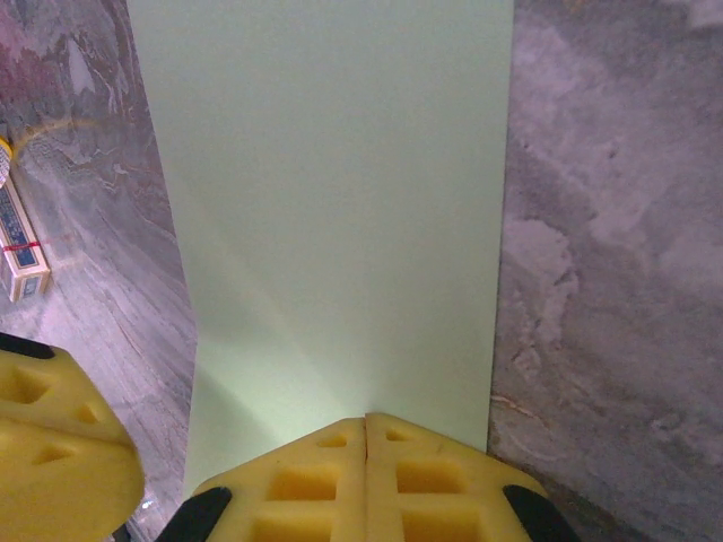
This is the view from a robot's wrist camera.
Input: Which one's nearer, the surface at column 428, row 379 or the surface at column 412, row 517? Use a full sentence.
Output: Checking the surface at column 428, row 379 against the surface at column 412, row 517, the one with less depth is the surface at column 412, row 517.
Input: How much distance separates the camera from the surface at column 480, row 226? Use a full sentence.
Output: The estimated depth of the surface at column 480, row 226 from the camera is 6.3 cm.
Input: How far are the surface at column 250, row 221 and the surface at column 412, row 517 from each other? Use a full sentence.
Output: The 3D distance between the surface at column 250, row 221 and the surface at column 412, row 517 comes to 7.2 cm.
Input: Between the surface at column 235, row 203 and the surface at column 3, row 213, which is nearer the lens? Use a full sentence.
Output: Depth-wise, of the surface at column 3, row 213 and the surface at column 235, row 203, the nearer is the surface at column 235, row 203.
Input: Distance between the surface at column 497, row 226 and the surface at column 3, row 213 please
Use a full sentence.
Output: In the real scene, the surface at column 497, row 226 and the surface at column 3, row 213 are separated by 32.0 cm, point to point.
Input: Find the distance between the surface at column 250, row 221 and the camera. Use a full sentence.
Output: The camera is separated from the surface at column 250, row 221 by 10.4 cm.
